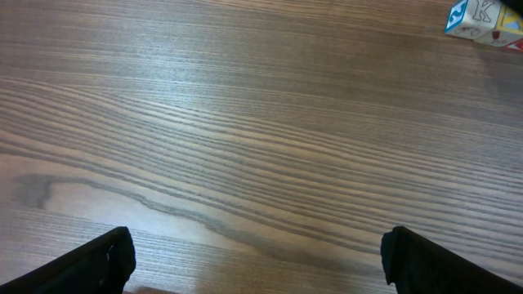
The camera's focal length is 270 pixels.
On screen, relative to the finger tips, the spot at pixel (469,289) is lower.
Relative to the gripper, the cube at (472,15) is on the right.
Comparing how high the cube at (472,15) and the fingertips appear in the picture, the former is higher.
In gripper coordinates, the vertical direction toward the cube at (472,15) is up.
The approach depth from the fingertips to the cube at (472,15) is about 0.209 meters.
